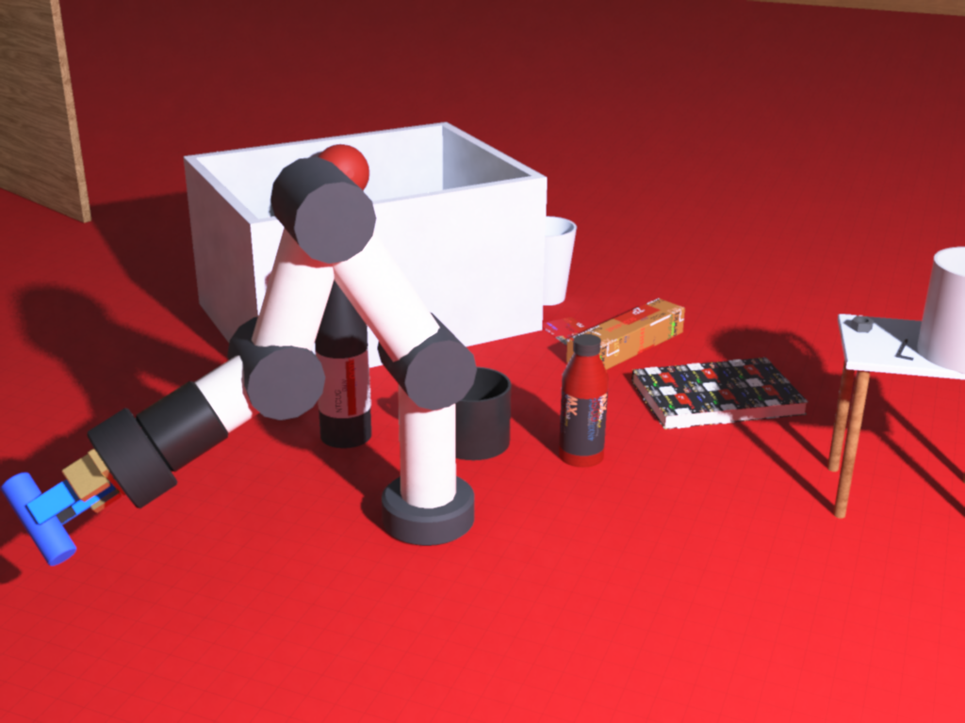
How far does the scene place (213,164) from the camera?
5.361 ft

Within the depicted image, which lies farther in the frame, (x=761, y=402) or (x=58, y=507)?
(x=761, y=402)

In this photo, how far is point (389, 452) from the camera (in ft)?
4.441

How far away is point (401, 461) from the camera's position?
118.4 centimetres

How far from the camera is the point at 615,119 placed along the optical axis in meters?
2.644

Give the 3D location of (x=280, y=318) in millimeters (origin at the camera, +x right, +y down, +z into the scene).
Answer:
(-180, -38, 1059)

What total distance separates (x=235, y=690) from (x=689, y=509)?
0.510 metres

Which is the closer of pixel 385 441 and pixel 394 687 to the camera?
pixel 394 687

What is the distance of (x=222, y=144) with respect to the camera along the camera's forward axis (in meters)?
2.446

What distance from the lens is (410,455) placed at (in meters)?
1.168

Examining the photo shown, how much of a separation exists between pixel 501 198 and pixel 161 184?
0.930 meters

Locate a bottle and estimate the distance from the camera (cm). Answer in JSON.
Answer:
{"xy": [583, 405], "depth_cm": 129.2}

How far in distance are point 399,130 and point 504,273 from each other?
0.317 metres

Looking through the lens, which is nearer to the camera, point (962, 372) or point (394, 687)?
point (394, 687)

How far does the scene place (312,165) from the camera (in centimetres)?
103.3

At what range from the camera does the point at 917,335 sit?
3.978 ft

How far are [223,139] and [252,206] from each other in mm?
855

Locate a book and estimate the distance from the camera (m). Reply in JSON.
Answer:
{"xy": [717, 393], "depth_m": 1.450}

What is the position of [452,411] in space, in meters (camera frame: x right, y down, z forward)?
(-0.029, 0.049, 1.162)
